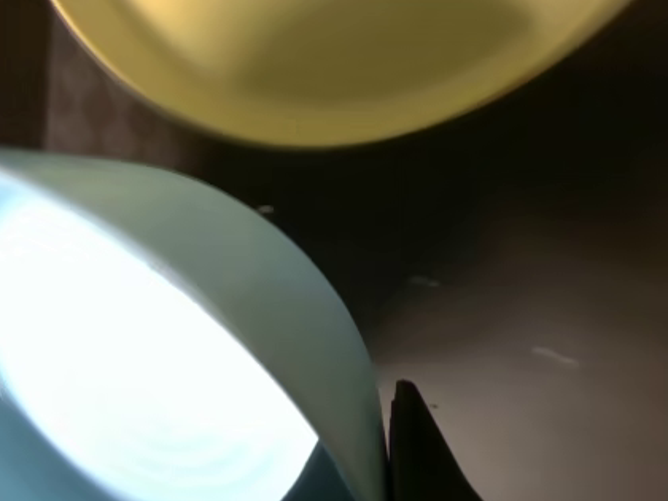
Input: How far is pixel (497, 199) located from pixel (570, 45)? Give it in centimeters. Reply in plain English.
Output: Pixel (497, 199) and pixel (570, 45) sit about 4.3 cm from each other.
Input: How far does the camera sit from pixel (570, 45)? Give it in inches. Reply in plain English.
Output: The estimated depth of pixel (570, 45) from the camera is 4.9 in.
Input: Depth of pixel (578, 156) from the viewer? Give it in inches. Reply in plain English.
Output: The camera sees pixel (578, 156) at a depth of 5.1 in.
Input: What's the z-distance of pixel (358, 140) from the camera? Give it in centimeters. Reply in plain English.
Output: The z-distance from the camera to pixel (358, 140) is 14.4 cm.
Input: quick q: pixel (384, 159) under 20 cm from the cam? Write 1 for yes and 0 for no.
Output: 1
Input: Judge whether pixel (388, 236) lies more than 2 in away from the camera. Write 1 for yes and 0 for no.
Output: 1
